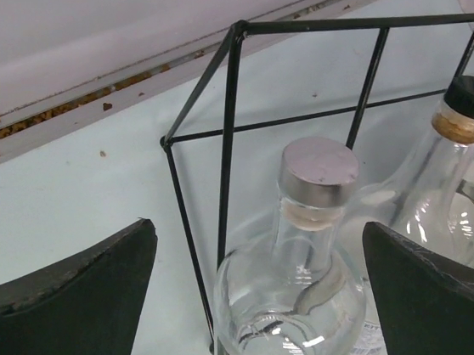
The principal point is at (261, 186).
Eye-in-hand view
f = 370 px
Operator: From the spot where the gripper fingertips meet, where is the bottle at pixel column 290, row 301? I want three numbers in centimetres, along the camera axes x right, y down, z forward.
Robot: (1.7, 4.2, 4.3)
